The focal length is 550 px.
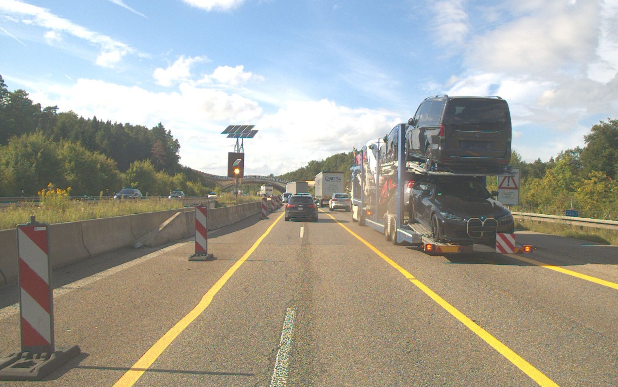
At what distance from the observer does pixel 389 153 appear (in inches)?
769

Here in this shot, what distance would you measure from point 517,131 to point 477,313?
6776 mm

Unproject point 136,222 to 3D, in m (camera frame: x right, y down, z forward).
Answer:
(-5.13, 0.82, 16.50)

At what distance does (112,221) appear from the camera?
47.4 ft

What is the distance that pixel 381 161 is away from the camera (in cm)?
2073

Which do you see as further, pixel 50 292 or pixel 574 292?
pixel 574 292

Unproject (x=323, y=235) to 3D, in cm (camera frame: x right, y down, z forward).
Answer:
(53, 147, 2015)

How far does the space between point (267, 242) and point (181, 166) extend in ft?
17.4

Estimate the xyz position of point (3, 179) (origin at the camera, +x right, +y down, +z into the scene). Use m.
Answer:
(-25.87, -1.15, 47.10)

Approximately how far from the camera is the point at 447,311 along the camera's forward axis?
286 inches

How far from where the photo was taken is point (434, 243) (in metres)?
13.0

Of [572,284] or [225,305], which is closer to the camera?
[225,305]

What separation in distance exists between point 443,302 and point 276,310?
242 cm

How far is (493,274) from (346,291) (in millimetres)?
3664

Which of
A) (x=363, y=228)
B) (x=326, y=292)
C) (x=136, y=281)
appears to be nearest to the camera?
(x=326, y=292)

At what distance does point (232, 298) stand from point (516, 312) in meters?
3.95

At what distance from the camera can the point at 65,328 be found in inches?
191

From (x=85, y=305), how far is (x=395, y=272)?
719 centimetres

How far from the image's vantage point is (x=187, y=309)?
23.9ft

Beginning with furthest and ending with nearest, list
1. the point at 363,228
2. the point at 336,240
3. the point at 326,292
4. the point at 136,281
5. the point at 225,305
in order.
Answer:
the point at 363,228 → the point at 336,240 → the point at 136,281 → the point at 326,292 → the point at 225,305

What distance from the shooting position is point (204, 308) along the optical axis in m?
7.39

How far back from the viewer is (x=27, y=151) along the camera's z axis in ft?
186

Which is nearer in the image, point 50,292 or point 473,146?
point 50,292
